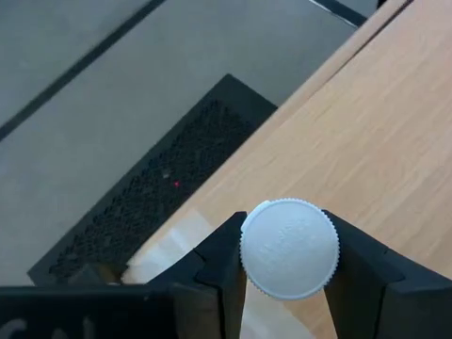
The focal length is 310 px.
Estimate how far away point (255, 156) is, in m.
0.164
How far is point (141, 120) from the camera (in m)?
1.339
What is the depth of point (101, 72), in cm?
147.1
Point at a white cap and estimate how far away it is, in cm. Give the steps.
Position in the image: (289, 238)
Opposite edges: (289, 199), (289, 298)
Apparent size = 298 - 199 = 99 px
Actual size: about 2.6 cm
Distance from the camera = focal length * actual size / apparent size = 310 * 2.6 / 99 = 8.1 cm
